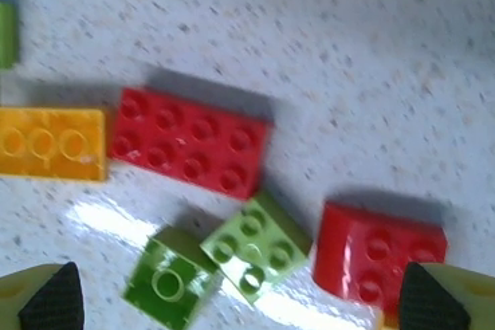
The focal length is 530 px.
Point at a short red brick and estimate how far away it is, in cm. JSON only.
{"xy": [378, 251], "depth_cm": 19.4}
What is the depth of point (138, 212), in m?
0.24
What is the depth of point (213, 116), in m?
0.21
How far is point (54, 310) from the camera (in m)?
0.08
